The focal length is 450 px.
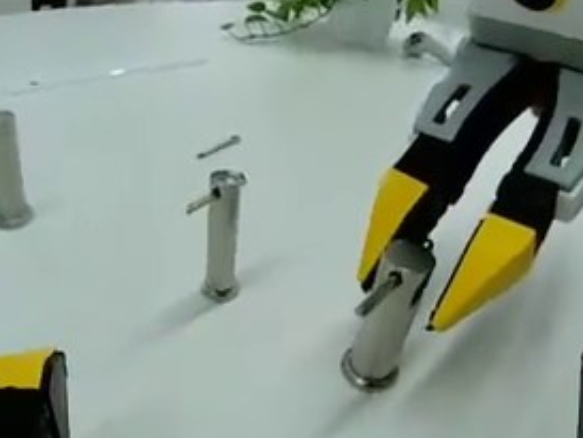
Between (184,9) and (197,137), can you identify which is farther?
(184,9)

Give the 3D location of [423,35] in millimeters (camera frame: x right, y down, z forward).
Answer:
(287, -395, 896)

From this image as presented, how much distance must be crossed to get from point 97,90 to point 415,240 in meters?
0.397

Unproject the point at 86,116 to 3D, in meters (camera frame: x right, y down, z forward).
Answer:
(-0.191, -0.090, 0.382)

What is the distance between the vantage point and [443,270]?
262 millimetres

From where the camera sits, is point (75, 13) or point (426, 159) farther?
point (75, 13)

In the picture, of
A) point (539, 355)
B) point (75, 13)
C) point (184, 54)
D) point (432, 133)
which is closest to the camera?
point (432, 133)

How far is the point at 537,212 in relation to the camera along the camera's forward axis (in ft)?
0.485

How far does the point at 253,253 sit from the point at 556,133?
0.168 meters

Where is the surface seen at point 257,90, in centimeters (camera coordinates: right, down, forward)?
(-4.1, -14.9, 51.3)

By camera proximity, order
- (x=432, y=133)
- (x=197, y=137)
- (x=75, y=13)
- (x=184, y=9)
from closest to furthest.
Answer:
(x=432, y=133) → (x=197, y=137) → (x=75, y=13) → (x=184, y=9)

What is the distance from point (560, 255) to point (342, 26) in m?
0.702

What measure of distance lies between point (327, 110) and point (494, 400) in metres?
0.377

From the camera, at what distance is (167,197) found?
0.941ft

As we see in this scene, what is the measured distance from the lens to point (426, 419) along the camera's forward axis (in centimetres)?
16.9

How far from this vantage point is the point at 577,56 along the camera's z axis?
154 mm

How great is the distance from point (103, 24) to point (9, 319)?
0.776m

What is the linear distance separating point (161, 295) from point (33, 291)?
65mm

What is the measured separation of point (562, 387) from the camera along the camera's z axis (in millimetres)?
184

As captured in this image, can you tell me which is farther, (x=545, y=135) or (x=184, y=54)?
(x=184, y=54)

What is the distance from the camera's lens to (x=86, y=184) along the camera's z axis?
11.19 inches

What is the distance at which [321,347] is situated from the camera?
0.656ft

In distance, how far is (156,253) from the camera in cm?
23.9
